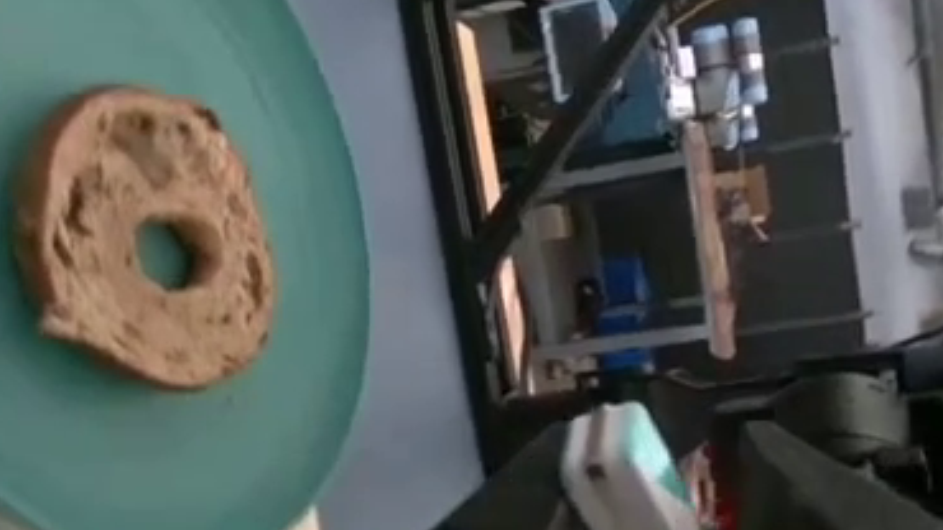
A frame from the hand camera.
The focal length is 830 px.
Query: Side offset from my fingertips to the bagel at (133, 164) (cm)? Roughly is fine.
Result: 15 cm left
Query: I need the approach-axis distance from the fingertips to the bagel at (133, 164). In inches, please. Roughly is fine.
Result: 7 in
